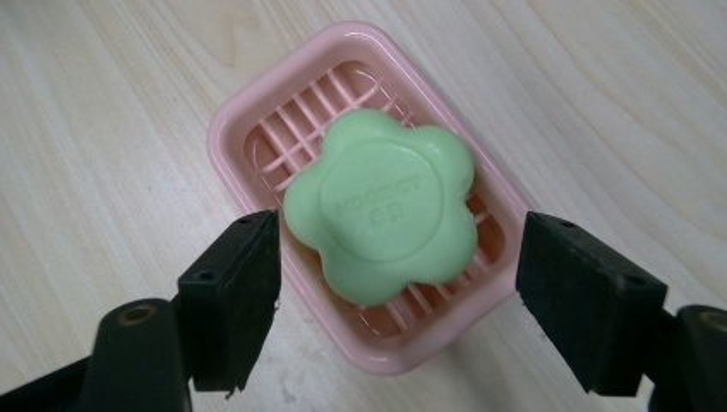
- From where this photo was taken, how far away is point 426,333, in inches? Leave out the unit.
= 5.1
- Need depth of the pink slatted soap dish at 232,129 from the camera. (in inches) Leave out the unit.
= 5.8
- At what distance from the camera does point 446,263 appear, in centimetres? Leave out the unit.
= 11.4
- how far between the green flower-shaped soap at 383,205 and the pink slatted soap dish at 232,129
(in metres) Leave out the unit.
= 0.072
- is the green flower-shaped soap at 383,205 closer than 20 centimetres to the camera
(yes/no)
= yes
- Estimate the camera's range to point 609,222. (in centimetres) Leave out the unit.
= 15.9
